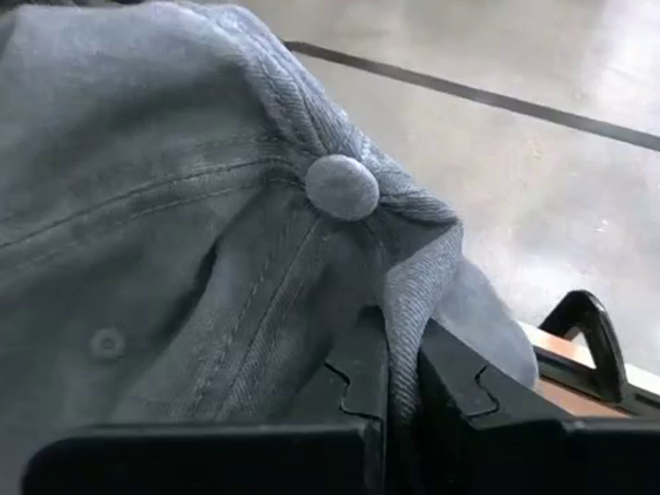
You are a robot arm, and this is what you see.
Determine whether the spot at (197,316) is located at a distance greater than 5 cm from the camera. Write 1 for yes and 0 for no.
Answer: 1
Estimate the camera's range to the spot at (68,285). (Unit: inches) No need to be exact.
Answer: Depth: 4 in.
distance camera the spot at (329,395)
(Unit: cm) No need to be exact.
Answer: Roughly 6 cm from the viewpoint.
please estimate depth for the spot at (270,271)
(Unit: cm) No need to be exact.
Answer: 10 cm or so.
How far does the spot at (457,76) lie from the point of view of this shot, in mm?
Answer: Its depth is about 1843 mm.
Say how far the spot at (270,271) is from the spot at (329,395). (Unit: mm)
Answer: Somewhere around 46 mm.
